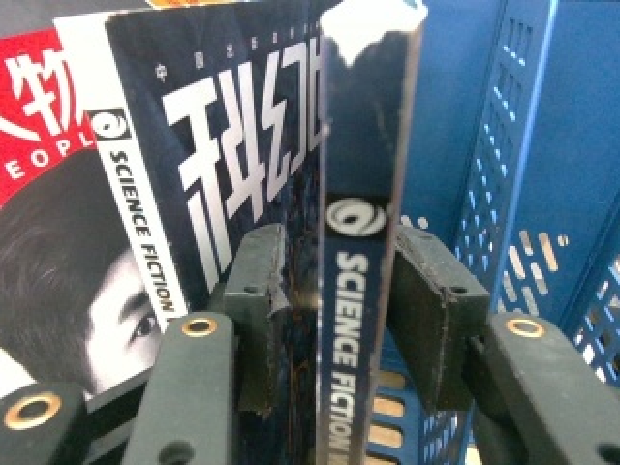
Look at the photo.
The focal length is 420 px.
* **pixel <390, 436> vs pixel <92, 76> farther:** Pixel <390, 436>.
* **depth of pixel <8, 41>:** 13.6 cm.
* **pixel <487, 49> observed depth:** 21.6 cm.
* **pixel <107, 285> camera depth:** 17.4 cm.
